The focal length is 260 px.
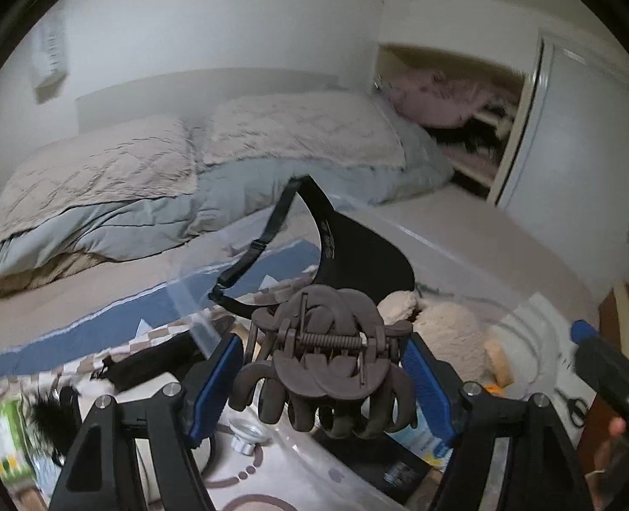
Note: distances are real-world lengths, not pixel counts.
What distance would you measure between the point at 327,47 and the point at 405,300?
1.241 meters

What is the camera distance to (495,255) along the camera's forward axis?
627 mm

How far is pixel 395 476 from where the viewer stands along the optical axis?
0.139 m

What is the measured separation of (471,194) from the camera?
0.944 meters

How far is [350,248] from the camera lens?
34.2 cm

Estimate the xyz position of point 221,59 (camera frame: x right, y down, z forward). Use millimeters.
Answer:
(-363, -767, 750)

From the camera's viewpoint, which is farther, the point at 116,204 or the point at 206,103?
the point at 206,103

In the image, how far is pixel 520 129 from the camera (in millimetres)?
664

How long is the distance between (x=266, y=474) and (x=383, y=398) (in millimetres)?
275

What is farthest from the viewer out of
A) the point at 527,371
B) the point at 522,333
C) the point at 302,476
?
the point at 522,333

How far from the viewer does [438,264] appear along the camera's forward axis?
1.956ft

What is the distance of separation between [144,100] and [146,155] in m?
0.424

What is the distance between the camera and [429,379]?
7.7 centimetres

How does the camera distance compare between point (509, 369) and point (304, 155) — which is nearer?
point (509, 369)

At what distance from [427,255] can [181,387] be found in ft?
2.115

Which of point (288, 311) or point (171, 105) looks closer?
point (288, 311)

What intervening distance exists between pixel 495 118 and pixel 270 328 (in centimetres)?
115.1

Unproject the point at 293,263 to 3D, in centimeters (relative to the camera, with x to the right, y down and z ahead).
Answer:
(-4.3, 1.6, 53.8)

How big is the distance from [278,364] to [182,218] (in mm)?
573

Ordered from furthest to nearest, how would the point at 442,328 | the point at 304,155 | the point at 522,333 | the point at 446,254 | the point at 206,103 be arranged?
the point at 206,103
the point at 304,155
the point at 446,254
the point at 522,333
the point at 442,328

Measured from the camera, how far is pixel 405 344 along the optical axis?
102mm

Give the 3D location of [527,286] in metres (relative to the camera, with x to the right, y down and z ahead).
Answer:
(0.578, 0.074, 0.528)

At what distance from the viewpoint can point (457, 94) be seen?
2.894ft
